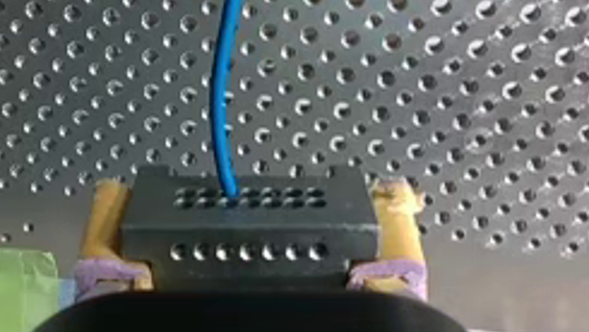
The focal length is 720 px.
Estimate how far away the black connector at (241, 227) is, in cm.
11.9
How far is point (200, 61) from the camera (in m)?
0.367
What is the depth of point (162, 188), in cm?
13.0
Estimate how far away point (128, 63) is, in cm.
37.4
